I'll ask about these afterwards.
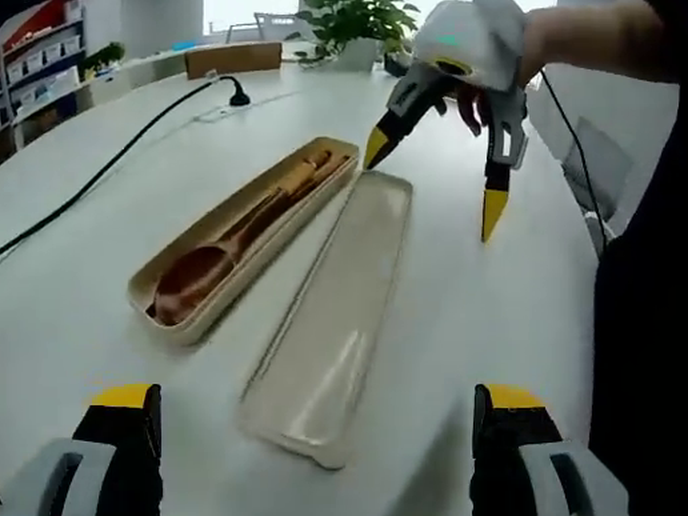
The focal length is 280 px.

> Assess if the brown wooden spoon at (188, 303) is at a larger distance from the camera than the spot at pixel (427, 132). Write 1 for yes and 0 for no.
0
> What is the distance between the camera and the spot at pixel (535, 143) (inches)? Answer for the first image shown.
About 22.2 inches.
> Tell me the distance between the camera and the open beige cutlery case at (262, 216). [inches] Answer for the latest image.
About 7.7 inches.
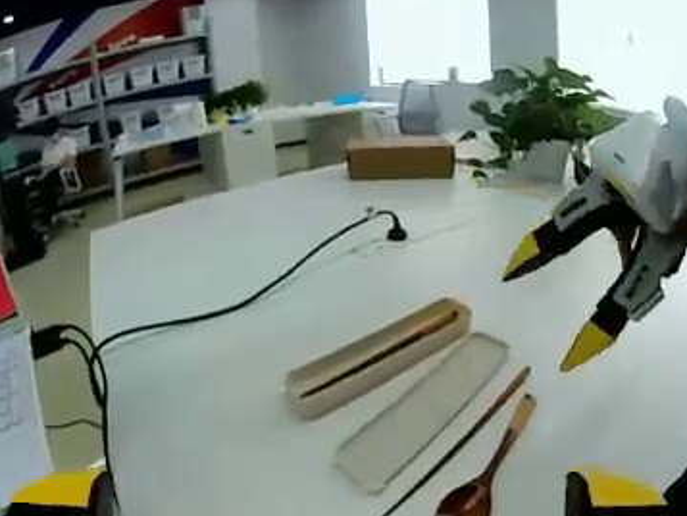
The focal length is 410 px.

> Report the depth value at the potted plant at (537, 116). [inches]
About 39.4 inches.
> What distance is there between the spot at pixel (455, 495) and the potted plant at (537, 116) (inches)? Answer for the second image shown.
About 41.1 inches.
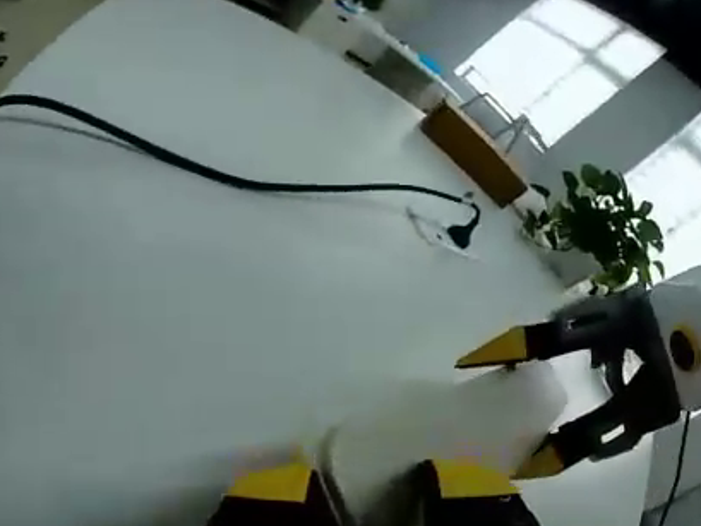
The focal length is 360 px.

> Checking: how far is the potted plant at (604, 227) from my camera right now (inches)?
About 30.0 inches.
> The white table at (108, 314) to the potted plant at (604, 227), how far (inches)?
About 38.9 inches.
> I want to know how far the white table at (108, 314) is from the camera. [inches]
About 5.6 inches.
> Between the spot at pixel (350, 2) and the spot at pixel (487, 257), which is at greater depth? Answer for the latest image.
The spot at pixel (350, 2).
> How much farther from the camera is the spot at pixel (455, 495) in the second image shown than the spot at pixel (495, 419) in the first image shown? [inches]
7.2 inches.
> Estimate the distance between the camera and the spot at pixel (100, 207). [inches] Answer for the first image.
About 7.8 inches.
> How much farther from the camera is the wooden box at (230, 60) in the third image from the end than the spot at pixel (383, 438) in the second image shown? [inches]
11.4 inches.
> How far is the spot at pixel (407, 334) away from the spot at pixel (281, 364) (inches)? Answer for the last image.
About 4.7 inches.
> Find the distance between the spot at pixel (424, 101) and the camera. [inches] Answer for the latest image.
About 117.1 inches.
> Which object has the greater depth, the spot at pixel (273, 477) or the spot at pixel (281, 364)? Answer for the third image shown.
The spot at pixel (281, 364).
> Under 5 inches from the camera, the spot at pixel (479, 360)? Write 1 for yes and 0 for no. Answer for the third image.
0
